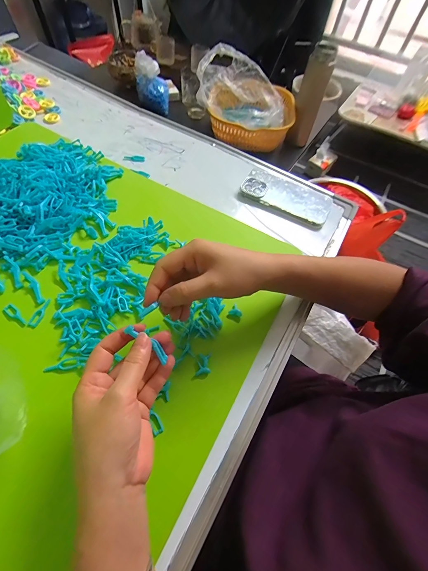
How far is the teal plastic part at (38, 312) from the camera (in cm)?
34.6
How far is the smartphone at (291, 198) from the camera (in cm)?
49.8
